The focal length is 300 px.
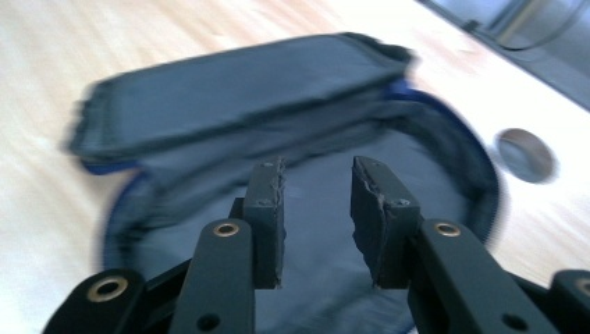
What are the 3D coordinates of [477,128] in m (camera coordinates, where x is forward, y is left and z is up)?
(0.240, -0.146, 0.030)

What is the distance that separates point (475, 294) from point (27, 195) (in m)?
0.242

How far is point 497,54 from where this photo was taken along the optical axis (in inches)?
11.10

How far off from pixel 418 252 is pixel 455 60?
0.262 meters

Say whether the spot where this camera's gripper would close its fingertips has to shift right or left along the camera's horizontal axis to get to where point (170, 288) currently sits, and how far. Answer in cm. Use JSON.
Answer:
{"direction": "left", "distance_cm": 3.5}

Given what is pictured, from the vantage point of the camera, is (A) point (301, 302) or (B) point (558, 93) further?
(B) point (558, 93)

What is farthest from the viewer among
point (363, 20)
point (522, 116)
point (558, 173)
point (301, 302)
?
point (363, 20)

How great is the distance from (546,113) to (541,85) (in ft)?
0.106

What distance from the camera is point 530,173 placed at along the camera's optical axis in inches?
8.86

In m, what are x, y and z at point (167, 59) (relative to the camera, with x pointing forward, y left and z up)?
(0.247, 0.104, 0.088)

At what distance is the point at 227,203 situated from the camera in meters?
0.191

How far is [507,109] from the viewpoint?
251 millimetres

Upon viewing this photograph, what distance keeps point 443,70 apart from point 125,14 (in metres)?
0.285

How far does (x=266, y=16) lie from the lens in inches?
11.01

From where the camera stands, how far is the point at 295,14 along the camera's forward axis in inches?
11.19

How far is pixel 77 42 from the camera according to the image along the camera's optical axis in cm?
24.8

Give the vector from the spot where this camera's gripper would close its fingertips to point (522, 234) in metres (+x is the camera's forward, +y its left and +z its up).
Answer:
(0.090, -0.145, -0.039)

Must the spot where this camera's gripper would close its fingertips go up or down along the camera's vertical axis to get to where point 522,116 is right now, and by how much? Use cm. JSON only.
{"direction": "up", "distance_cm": 4.9}

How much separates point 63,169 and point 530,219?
31.8 cm

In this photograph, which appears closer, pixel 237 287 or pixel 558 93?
pixel 237 287

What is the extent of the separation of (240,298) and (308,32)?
10.49 inches

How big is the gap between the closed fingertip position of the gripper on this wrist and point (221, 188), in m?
0.096

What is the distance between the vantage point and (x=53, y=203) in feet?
0.615

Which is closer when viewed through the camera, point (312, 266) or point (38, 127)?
point (312, 266)

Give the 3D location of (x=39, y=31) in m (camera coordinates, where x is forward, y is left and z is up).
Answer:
(0.250, 0.212, 0.113)

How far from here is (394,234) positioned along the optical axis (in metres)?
0.074

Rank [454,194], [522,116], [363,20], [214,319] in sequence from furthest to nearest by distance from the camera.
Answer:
[363,20]
[522,116]
[454,194]
[214,319]
